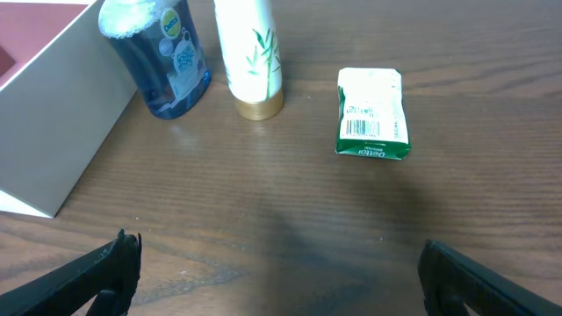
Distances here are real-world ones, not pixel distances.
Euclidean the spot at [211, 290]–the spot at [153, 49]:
18.9 centimetres.
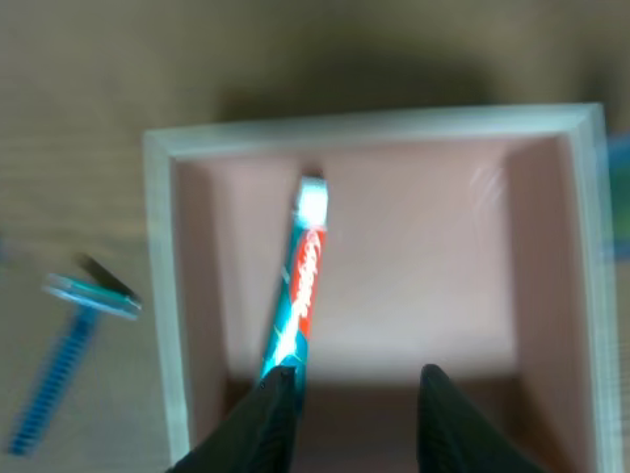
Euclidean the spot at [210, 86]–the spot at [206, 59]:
1.6 centimetres.
